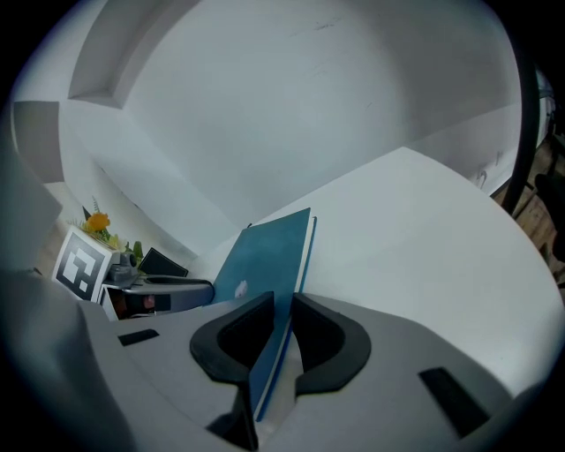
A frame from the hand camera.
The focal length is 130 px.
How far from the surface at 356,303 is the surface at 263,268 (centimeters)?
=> That's roughly 10.0cm.
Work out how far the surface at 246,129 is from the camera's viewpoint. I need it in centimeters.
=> It's 29.6cm away.
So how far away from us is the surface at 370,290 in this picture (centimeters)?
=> Close to 9.3cm.
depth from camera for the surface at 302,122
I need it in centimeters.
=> It's about 28.8cm away.
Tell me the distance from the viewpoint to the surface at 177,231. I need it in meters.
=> The surface at 177,231 sits about 0.302m away.
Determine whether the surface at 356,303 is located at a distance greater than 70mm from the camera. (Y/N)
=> Y
